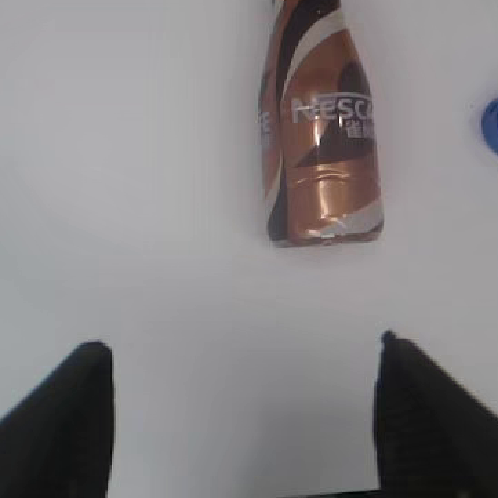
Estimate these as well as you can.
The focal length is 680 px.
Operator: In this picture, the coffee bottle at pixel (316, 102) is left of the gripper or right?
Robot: In this image, the coffee bottle at pixel (316, 102) sits on the gripper's right.
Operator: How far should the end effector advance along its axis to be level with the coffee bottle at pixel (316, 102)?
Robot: In the pointing direction, the distance still to close between the jaws and the coffee bottle at pixel (316, 102) is 21.1 centimetres.
